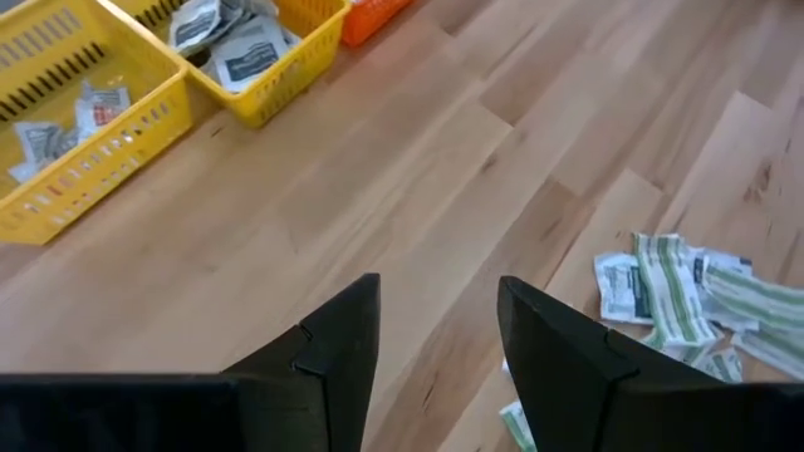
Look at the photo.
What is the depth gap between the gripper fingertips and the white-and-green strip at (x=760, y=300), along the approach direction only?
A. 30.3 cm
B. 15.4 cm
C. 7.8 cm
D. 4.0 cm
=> B.
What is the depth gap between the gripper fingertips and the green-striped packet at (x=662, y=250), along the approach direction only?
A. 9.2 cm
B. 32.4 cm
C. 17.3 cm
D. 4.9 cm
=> C.
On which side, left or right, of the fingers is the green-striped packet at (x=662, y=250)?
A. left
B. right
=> B.
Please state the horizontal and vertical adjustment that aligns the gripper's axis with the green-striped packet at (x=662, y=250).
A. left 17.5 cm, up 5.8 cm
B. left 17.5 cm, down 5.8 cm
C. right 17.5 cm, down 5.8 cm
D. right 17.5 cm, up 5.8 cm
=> C.
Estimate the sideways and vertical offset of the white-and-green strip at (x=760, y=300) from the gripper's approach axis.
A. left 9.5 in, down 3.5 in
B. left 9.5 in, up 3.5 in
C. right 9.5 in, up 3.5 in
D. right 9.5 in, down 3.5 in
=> D.
